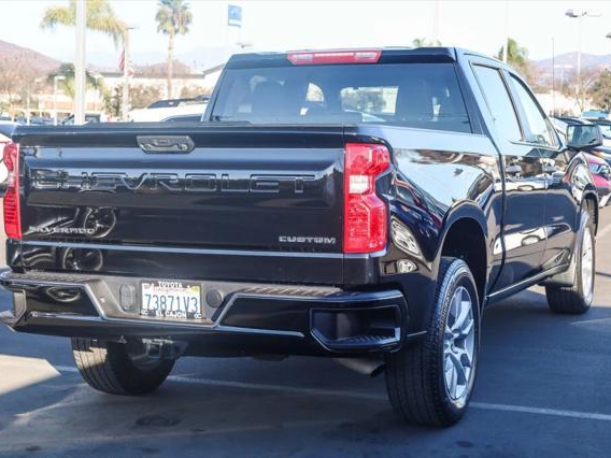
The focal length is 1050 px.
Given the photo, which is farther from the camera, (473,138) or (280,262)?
(473,138)

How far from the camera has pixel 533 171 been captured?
713cm

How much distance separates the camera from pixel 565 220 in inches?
317

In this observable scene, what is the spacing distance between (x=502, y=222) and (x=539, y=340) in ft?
5.85

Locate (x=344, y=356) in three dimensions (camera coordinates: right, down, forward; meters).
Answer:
(0.18, 0.57, 4.73)

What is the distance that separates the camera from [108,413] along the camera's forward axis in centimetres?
591

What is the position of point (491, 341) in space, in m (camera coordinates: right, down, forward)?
(1.40, 0.85, 7.92)

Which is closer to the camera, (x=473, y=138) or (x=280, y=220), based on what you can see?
(x=280, y=220)

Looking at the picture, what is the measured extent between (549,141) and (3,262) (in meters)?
6.95

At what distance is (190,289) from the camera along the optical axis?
16.0 ft

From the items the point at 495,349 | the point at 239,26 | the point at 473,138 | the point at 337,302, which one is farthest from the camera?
the point at 239,26

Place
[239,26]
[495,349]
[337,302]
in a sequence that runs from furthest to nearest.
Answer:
[239,26]
[495,349]
[337,302]

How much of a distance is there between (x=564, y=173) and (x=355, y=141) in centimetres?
372

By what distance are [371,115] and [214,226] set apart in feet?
7.06

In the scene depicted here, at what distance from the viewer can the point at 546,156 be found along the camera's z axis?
753 centimetres

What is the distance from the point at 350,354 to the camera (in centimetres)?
470

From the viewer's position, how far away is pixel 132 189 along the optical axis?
4.94 m

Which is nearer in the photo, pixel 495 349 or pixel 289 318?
pixel 289 318

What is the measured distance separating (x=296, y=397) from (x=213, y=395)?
50 cm

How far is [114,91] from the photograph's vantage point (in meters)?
79.4

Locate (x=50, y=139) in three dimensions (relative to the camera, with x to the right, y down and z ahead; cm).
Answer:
(-125, -44, 512)

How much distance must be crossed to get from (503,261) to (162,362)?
7.29ft

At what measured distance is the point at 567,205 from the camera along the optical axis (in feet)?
26.4
